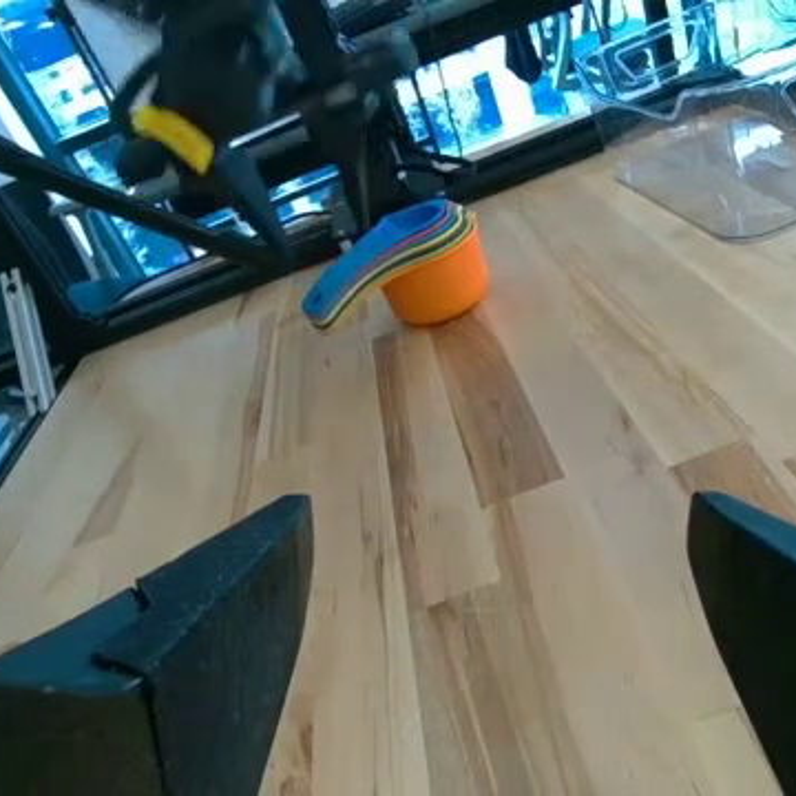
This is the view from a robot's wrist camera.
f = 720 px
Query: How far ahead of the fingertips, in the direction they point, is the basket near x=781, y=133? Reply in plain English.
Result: Looking down the gripper's axis, the fingertips are behind the basket near x=781, y=133 by 39.2 centimeters.
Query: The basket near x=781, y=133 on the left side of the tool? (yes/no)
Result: No.
